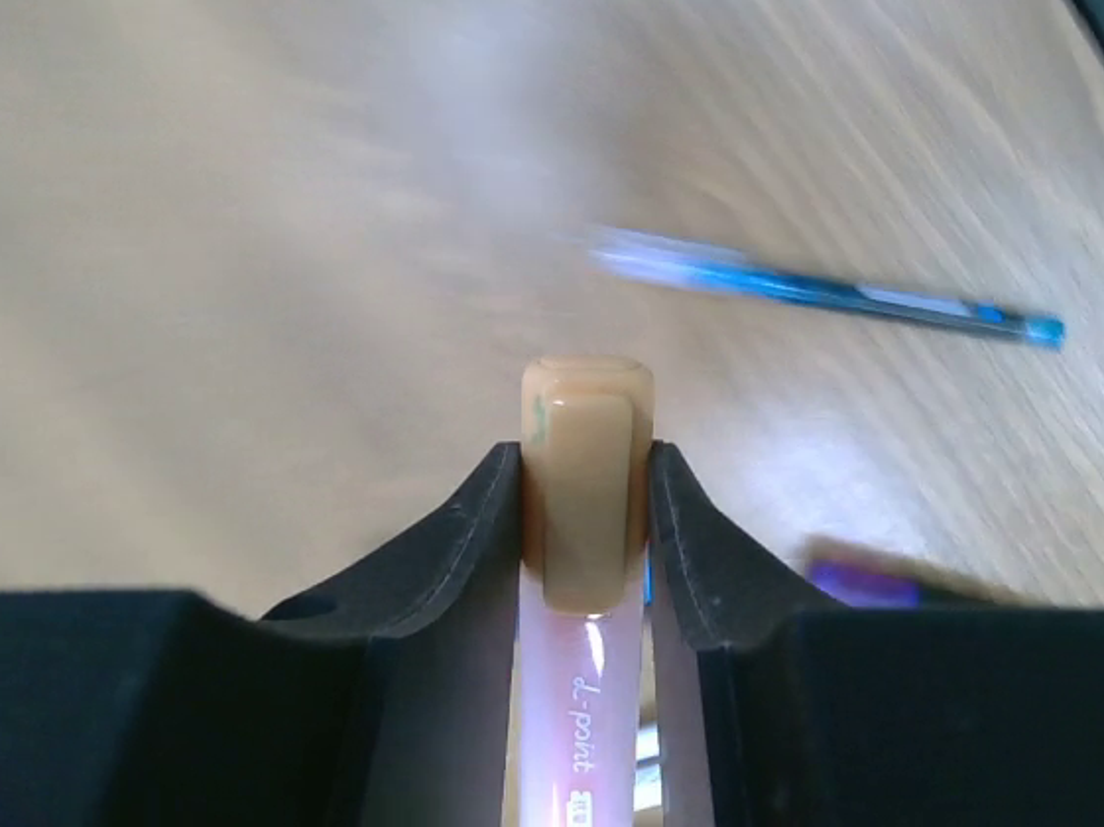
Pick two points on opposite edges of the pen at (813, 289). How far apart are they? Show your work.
Physical size ~ 15.0 cm
Opposite edges: (594, 247), (1063, 337)
Size in the image = sqrt((1063 - 594)**2 + (337 - 247)**2) = 478 px
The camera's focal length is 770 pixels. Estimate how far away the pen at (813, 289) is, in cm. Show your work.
Depth = focal length * physical size / size in the image = 770 * 15.0 / 478 = 24.2 cm
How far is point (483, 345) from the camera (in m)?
0.270
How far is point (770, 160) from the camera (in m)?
0.240
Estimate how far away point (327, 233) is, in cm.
26.9
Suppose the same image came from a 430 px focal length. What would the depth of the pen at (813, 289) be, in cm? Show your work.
Depth = focal length * physical size / size in the image = 430 * 15.0 / 478 = 13.5 cm
